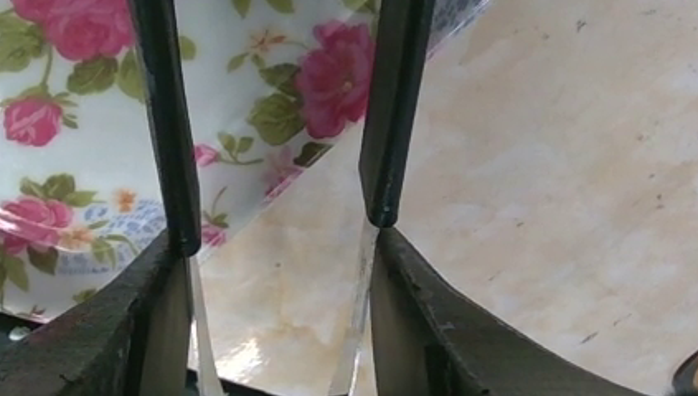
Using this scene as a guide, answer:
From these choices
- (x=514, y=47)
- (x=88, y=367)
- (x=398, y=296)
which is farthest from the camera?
(x=514, y=47)

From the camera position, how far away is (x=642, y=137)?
8.25 inches

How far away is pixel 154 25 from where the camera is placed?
0.104m

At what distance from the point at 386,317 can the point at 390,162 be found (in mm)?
29

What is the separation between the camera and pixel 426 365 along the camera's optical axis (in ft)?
0.277

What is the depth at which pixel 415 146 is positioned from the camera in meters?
0.186

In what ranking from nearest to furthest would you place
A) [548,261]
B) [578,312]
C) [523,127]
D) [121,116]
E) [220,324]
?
[121,116] < [523,127] < [220,324] < [548,261] < [578,312]

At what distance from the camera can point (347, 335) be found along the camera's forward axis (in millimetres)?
237

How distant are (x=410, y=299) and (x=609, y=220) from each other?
15.1cm

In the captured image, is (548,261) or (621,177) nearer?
(621,177)

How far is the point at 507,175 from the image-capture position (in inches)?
8.09

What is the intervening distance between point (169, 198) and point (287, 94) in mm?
42

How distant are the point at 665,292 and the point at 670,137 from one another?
0.091 meters

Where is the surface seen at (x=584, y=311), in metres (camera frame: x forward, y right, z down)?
(0.275, 0.087, 0.041)

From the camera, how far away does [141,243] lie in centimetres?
17.8

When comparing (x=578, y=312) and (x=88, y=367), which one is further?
(x=578, y=312)

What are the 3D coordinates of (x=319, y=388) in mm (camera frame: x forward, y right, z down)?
(264, -11, 68)

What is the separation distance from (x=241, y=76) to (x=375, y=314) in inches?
2.31

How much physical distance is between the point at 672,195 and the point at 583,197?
0.035 m

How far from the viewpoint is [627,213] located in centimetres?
23.6

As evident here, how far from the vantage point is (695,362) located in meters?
0.334

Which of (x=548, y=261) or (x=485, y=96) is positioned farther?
(x=548, y=261)

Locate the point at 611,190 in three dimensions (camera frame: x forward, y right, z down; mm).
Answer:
(224, 80, -3)
